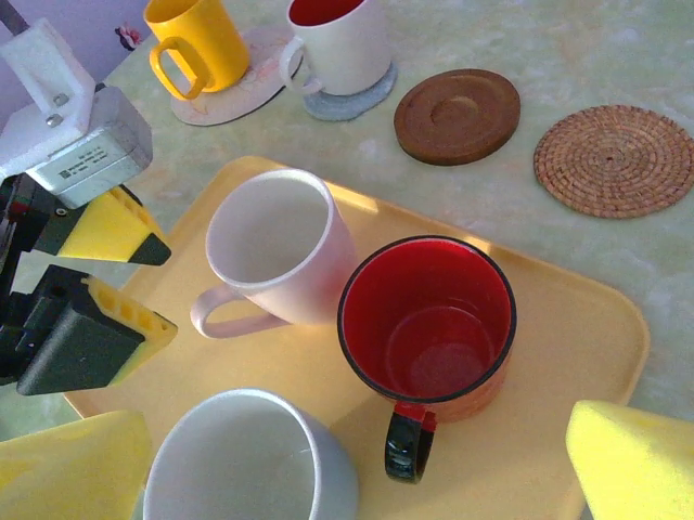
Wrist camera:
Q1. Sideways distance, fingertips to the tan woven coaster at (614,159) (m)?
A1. 0.195 meters to the right

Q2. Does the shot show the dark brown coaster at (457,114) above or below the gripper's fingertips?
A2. above

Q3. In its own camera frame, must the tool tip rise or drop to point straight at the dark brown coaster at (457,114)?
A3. up

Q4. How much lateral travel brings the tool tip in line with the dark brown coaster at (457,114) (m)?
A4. 0.094 meters to the right

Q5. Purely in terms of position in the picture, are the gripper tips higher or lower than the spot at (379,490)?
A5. higher

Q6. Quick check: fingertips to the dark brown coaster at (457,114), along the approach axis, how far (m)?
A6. approx. 0.329 meters

